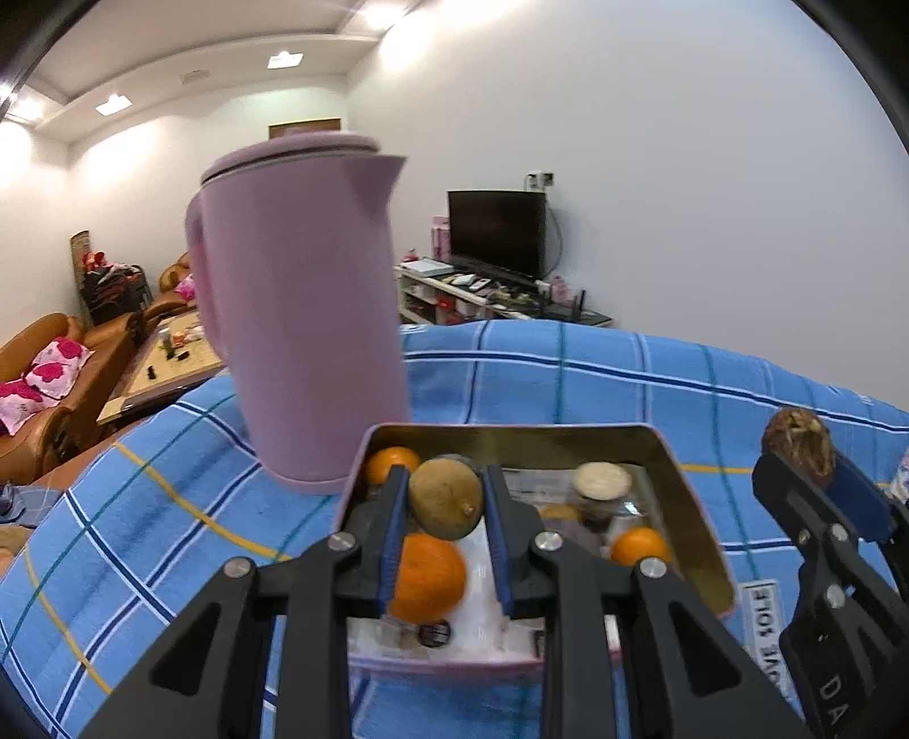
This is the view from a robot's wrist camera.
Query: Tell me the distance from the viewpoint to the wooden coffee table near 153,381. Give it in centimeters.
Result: Around 107.9 cm.
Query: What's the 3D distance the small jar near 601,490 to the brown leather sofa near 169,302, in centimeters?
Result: Around 335.1 cm.
